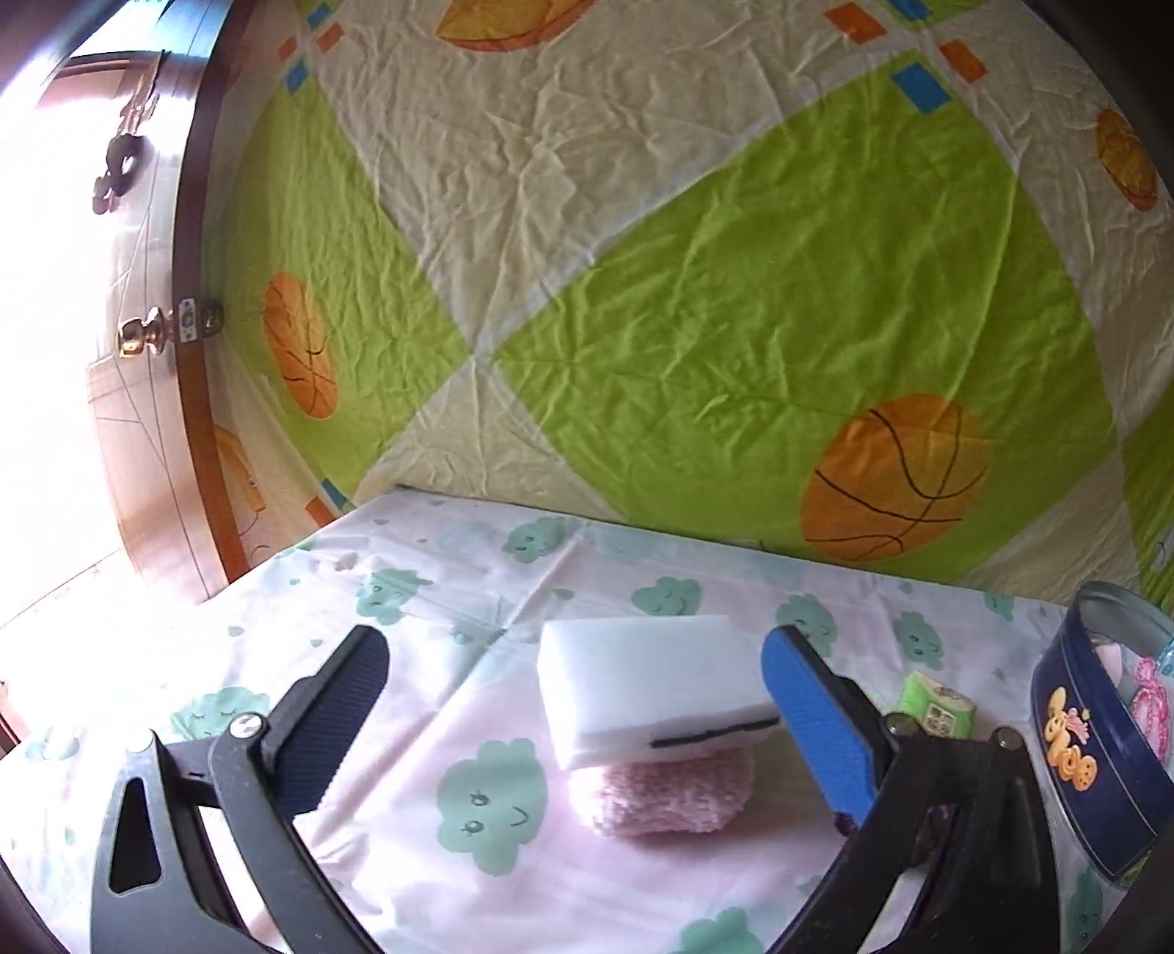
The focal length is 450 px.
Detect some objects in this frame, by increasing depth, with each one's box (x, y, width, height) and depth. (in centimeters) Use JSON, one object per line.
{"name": "pink fuzzy cloth", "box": [570, 748, 184, 89], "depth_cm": 13.2}
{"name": "white foam block", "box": [538, 616, 241, 155], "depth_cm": 14.2}

